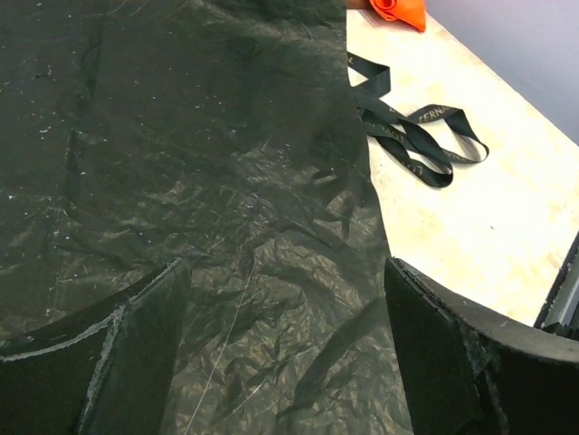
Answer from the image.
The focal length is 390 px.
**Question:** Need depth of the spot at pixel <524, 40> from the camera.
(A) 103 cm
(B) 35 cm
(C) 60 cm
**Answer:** C

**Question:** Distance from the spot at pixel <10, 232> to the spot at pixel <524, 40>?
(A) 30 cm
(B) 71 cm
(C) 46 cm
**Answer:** B

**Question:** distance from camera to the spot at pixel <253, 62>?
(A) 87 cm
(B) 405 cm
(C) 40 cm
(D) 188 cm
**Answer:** C

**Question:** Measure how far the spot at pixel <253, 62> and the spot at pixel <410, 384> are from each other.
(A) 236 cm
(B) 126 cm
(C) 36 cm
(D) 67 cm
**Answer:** C

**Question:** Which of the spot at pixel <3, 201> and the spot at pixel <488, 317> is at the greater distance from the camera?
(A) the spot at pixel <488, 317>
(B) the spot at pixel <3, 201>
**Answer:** B

